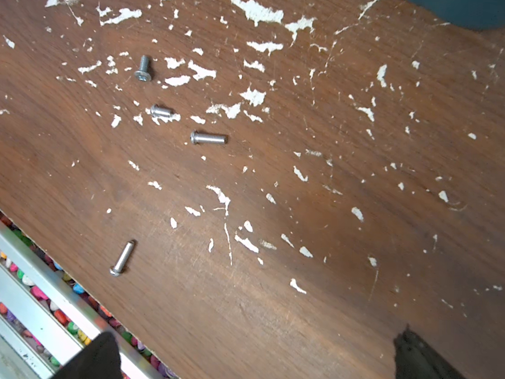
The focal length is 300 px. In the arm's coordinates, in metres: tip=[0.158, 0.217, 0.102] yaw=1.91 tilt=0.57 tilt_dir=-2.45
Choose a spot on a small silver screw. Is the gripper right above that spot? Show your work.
Small silver screw: at (159, 112)
Where the gripper would land: (289, 277)
Gap right in the picture ≈ -0.088 m
Gap up in the picture ≈ 0.101 m
Picture right, in the arm's axes = (cos(yaw), sin(yaw)) = (cos(1.91), sin(1.91)) = (-0.333, 0.943)
Picture up, in the arm's axes = (-sin(yaw), cos(yaw)) = (-0.943, -0.333)
Move = gap right × picture right + gap up × picture up = -0.088 × (-0.333, 0.943) + 0.101 × (-0.943, -0.333) = (-0.066, -0.117) m
Goal = tip + move = (0.158, 0.217) + (-0.066, -0.117) = (0.092, 0.100) m
Distance to move = √((-0.066)² + (-0.117)²) = 0.134 m
Lined up (within 0.02 m)? 0.134 ≥ 0.02, so no
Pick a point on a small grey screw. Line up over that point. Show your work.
Small grey screw: at (141, 74)
Where the gripper would land: (289, 277)
Gap right in the picture ≈ -0.101 m
Gap up in the picture ≈ 0.126 m
Picture right, in the arm's axes = (cos(yaw), sin(yaw)) = (cos(1.91), sin(1.91)) = (-0.333, 0.943)
Picture up, in the arm's axes = (-sin(yaw), cos(yaw)) = (-0.943, -0.333)
Move = gap right × picture right + gap up × picture up = -0.101 × (-0.333, 0.943) + 0.126 × (-0.943, -0.333) = (-0.085, -0.137) m
Goal = tip + move = (0.158, 0.217) + (-0.085, -0.137) = (0.073, 0.080) m
Distance to move = √((-0.085)² + (-0.137)²) = 0.161 m
Already lined up (within 0.02 m)? 0.161 ≥ 0.02, so no
